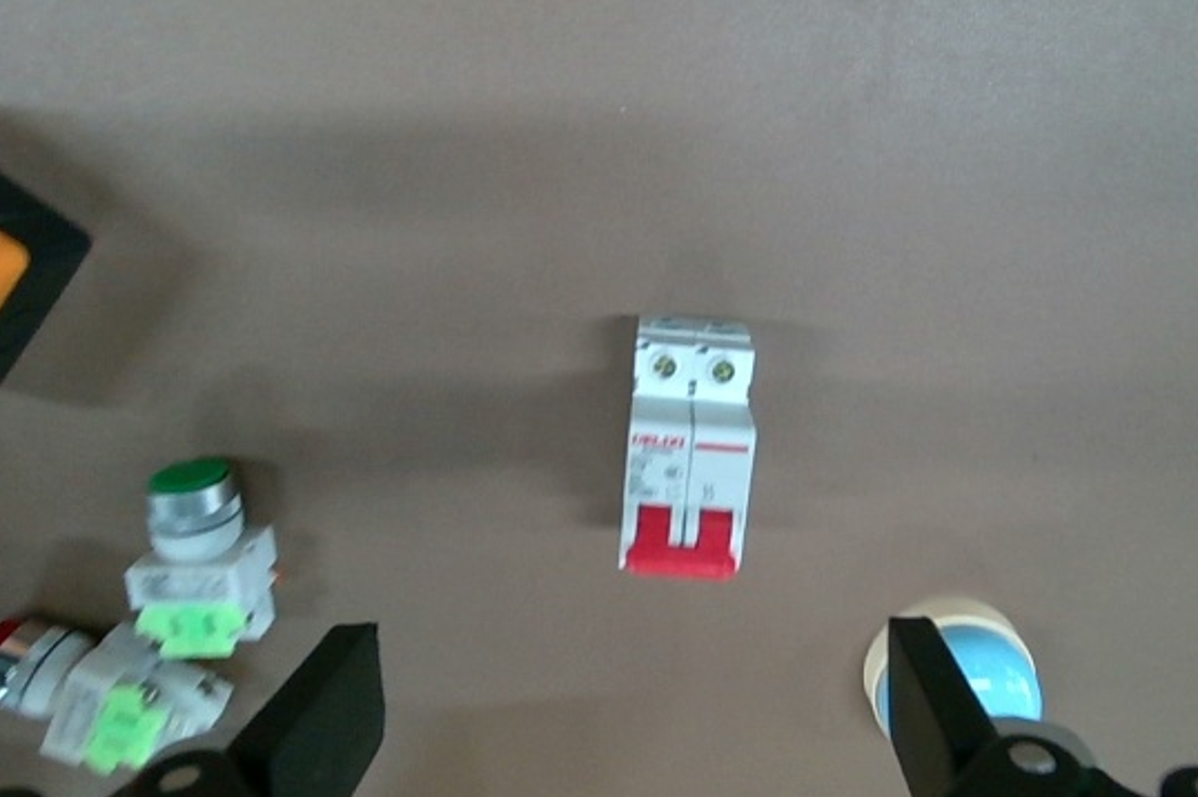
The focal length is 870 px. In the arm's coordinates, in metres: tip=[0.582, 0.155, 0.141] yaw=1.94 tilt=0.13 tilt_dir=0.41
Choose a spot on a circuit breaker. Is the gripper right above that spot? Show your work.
Circuit breaker: at (691, 446)
Where the gripper would land: (648, 461)
Error right in the image ~ 0.012 m
Error up in the image ~ 0.004 m
Image right, in the arm's axes = (cos(yaw), sin(yaw)) = (cos(1.94), sin(1.94)) = (-0.361, 0.933)
Image up, in the arm's axes = (-sin(yaw), cos(yaw)) = (-0.933, -0.361)
Move = error right * image right + error up * image up = 0.012 * (-0.361, 0.933) + 0.004 * (-0.933, -0.361) = (-0.008, 0.010) m
New position = tip + move = (0.582, 0.155) + (-0.008, 0.010) = (0.574, 0.165) m
Length of the move = sqrt((-0.008)**2 + 0.010**2) = 0.013 m
Lined up (within 0.02 m)? 0.013 < 0.02, so yes
